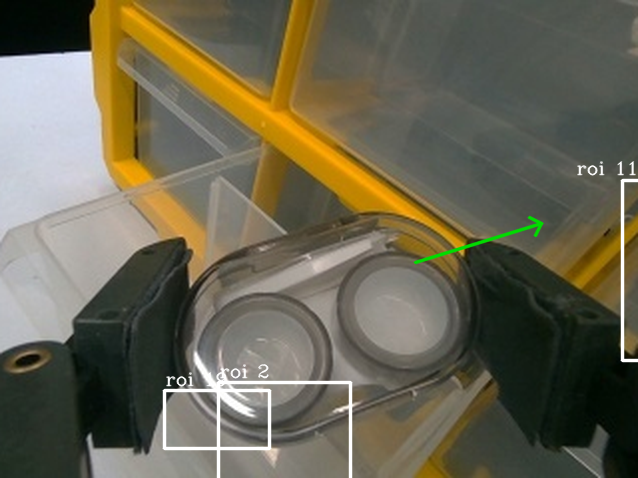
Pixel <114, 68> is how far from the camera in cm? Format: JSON {"result_cm": 24.0}
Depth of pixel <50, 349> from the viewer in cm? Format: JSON {"result_cm": 6.1}
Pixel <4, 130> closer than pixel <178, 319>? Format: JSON {"result": false}
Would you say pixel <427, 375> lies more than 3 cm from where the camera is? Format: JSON {"result": true}
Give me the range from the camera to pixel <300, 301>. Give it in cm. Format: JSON {"result_cm": 7.4}
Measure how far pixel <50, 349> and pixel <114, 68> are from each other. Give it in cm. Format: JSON {"result_cm": 22.6}
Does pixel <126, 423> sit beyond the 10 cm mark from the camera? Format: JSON {"result": false}
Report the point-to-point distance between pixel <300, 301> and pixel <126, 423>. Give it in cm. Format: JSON {"result_cm": 3.3}
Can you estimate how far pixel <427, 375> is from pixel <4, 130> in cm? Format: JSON {"result_cm": 35.8}
